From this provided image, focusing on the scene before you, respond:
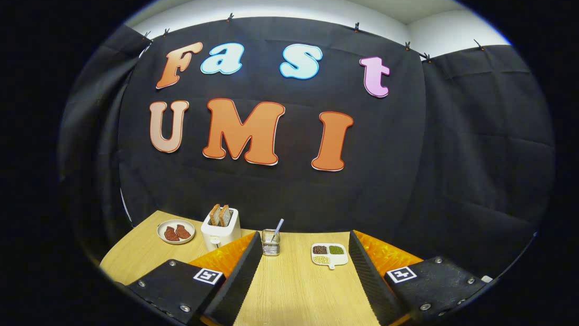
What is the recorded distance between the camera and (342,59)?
2.094 ft

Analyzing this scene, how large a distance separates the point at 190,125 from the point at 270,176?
47.4 centimetres

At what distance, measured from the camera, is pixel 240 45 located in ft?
2.047

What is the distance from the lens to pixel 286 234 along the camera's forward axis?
756 mm

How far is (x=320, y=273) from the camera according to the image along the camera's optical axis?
1.625 feet

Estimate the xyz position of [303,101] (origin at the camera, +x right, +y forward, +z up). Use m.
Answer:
(0.056, 0.679, 0.296)

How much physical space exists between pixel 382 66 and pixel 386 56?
3.83 inches

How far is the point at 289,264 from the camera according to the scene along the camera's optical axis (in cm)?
54.5

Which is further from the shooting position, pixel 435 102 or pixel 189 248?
pixel 435 102

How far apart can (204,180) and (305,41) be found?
900mm

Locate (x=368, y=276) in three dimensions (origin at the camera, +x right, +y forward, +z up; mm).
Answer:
(47, 78, -83)

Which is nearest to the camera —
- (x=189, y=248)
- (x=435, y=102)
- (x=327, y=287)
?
(x=327, y=287)

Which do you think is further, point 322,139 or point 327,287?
point 322,139

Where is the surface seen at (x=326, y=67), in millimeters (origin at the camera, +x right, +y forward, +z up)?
(152, 649, 490)

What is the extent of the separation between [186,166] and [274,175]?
0.447 meters

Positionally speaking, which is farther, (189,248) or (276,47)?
(276,47)

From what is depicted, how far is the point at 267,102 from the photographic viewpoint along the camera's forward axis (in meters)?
0.675

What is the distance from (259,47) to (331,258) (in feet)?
3.601

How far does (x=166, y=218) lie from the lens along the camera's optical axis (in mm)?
723

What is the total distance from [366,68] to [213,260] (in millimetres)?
916

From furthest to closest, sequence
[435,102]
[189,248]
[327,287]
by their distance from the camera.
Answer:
[435,102] > [189,248] > [327,287]

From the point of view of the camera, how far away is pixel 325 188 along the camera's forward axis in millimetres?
751

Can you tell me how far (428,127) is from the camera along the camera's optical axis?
26.52 inches
